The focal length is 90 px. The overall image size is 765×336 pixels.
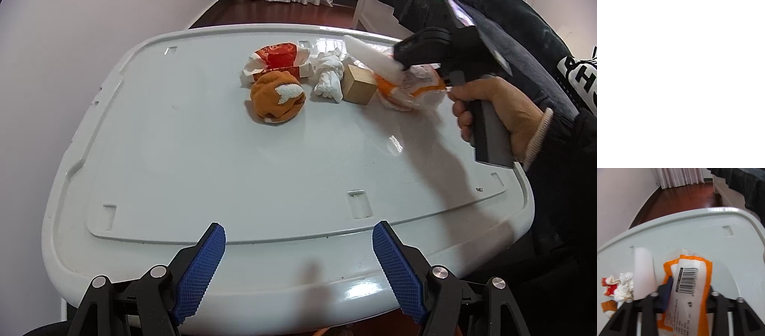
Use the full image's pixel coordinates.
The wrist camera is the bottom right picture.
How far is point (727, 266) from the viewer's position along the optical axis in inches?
4.79

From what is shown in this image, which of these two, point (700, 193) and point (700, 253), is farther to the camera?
point (700, 193)

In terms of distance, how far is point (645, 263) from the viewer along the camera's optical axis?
0.481 ft

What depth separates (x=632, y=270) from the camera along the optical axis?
0.165 meters

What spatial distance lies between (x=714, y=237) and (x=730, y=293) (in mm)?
105

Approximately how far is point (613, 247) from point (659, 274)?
224mm

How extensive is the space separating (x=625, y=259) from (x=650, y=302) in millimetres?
168

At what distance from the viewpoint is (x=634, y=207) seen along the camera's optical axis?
0.820 meters

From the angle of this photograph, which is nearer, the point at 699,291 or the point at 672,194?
the point at 699,291

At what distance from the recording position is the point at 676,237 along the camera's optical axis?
17.4 centimetres

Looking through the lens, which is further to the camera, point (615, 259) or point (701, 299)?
point (615, 259)

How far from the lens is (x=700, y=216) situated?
186 mm

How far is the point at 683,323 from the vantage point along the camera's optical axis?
64 millimetres

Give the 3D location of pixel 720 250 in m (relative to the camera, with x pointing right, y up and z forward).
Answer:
(0.068, 0.003, 0.138)

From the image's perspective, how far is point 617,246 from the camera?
8.92 inches

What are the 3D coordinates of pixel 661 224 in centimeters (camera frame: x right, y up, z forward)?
(-4.8, 6.8, 20.4)

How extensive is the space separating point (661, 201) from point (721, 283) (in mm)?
1345

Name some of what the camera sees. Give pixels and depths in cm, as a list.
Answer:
- barcode (691,279): 9.0 cm
